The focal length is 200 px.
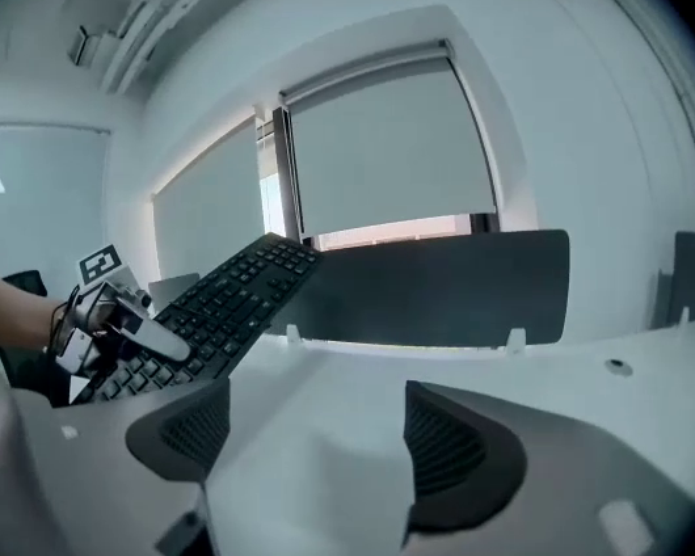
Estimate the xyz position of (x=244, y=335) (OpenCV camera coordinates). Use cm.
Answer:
(-11.5, 6.5, 19.9)

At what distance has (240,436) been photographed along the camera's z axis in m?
0.210

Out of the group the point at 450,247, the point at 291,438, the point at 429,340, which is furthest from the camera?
the point at 429,340

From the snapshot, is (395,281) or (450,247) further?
(395,281)

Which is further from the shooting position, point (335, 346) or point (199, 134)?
point (199, 134)

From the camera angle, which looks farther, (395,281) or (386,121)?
(386,121)

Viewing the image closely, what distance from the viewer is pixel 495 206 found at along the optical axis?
0.548 metres

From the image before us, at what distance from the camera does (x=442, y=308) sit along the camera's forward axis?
38.7 cm

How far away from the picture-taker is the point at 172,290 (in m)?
0.800

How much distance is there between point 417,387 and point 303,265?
0.859 feet

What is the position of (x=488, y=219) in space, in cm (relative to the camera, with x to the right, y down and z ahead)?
(47.7, -19.6, 59.8)

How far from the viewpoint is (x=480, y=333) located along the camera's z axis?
36.7 cm

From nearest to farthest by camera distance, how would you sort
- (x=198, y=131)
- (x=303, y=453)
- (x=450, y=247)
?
(x=303, y=453)
(x=450, y=247)
(x=198, y=131)

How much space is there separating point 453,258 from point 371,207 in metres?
0.387

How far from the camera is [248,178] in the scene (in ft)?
2.461

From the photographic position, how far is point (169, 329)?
0.171 meters

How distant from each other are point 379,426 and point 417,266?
0.289 metres

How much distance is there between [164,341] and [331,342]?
42.2 centimetres

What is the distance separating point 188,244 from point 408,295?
48.73 inches

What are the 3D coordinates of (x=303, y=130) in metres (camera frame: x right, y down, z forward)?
(-0.164, -0.614, 0.703)

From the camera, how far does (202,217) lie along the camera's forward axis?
881 mm

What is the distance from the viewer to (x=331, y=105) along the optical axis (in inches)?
25.56

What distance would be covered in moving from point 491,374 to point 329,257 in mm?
404
